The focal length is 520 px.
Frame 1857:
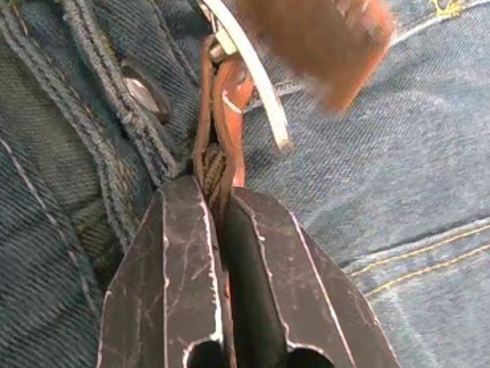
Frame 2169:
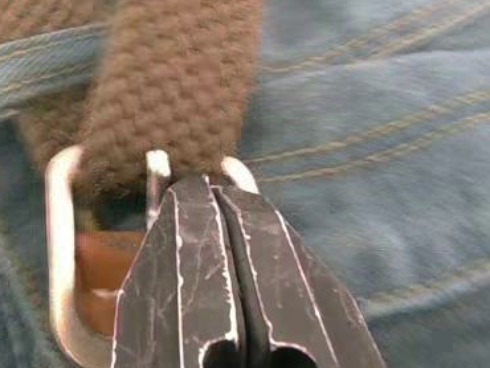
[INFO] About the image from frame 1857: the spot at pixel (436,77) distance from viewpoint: 18.8 centimeters.
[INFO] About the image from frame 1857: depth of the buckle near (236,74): 10.6 centimeters.
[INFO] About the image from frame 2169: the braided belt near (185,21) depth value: 10.5 centimeters.
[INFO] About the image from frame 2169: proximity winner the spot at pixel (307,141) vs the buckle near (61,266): The buckle near (61,266).
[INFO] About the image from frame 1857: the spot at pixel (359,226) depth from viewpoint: 15.1 centimeters.
